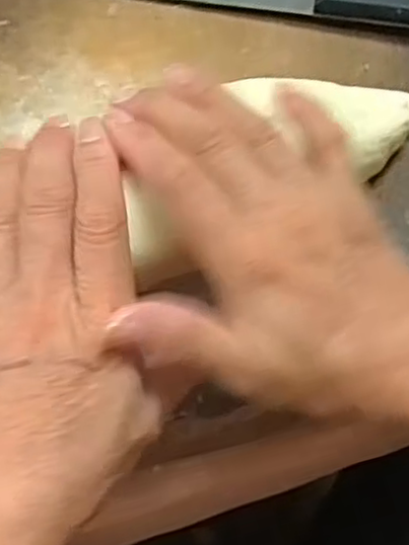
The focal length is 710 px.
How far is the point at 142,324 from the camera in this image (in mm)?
233

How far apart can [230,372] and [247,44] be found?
8.18 inches

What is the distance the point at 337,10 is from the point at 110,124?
17.4cm

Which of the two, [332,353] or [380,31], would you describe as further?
[380,31]

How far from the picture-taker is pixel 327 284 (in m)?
0.243

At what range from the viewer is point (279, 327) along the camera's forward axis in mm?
240

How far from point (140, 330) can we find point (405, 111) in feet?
0.586

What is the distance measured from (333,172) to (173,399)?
4.18 inches

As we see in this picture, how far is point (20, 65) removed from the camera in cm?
37.2

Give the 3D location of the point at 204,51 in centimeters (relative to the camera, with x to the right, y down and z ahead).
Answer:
(0.1, -11.9, 37.4)

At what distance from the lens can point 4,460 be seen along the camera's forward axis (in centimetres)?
22.3

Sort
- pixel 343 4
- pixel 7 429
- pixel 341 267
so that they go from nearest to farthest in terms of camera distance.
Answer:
pixel 7 429
pixel 341 267
pixel 343 4

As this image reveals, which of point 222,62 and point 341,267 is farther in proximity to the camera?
point 222,62

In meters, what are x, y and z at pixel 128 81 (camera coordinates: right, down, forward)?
(-0.039, -0.099, 0.367)

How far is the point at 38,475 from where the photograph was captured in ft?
0.736

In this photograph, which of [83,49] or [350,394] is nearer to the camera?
[350,394]

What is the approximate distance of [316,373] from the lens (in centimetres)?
24.1

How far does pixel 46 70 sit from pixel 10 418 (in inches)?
8.26

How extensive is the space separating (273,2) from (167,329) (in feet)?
0.745

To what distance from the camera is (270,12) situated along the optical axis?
382 mm

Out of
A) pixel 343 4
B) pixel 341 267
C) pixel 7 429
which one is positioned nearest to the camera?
pixel 7 429

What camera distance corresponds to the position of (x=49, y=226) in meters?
0.246

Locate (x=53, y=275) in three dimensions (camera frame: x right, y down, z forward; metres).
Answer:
(-0.051, 0.001, 0.244)
